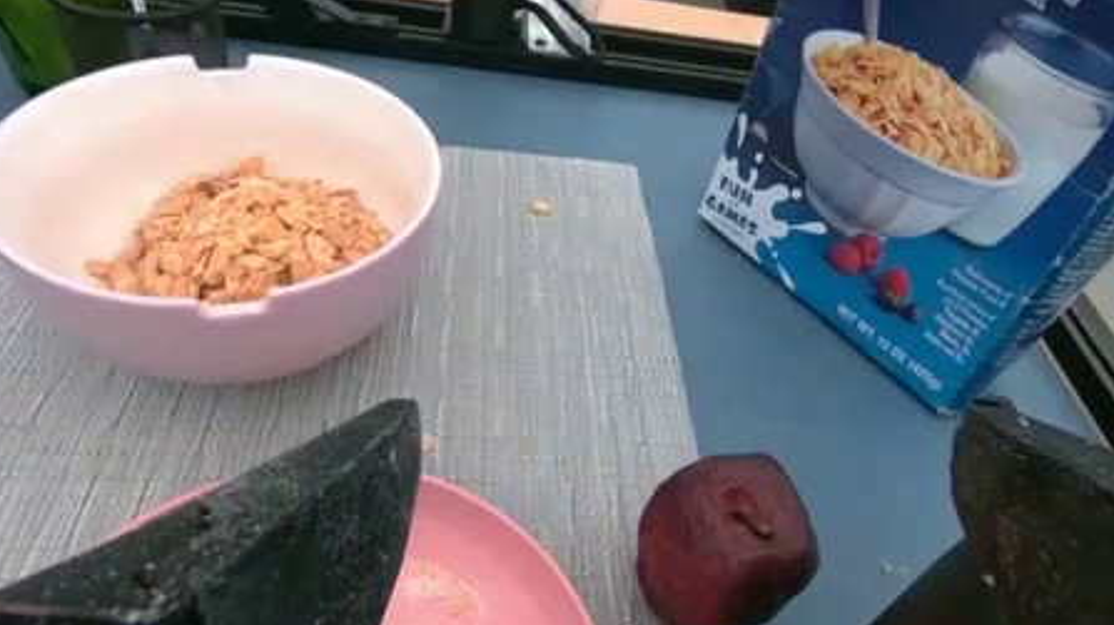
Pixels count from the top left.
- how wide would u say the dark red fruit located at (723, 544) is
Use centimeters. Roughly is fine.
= 7
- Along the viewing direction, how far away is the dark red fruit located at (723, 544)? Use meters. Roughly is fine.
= 0.27
